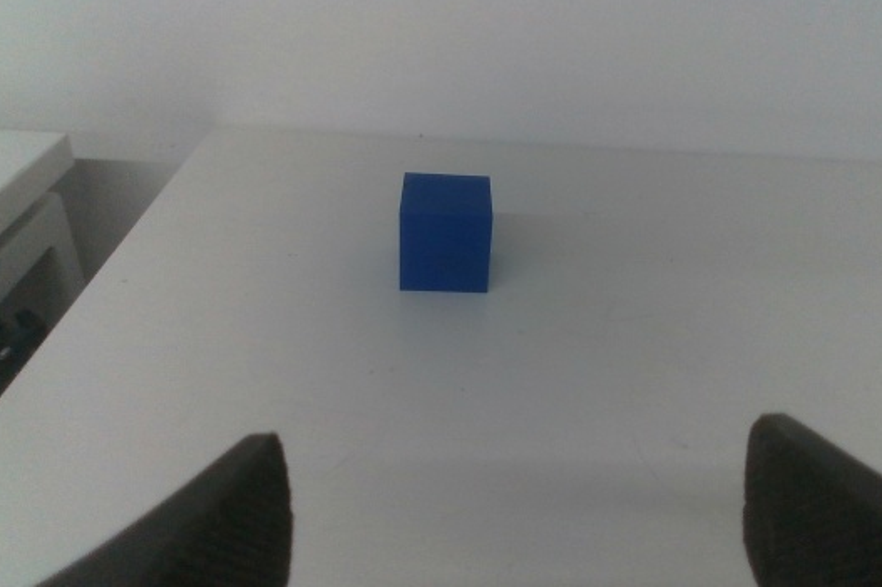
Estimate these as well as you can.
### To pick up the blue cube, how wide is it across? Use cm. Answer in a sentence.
It measures about 5.0 cm.

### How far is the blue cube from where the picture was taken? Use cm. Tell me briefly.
Estimated at 41.4 cm.

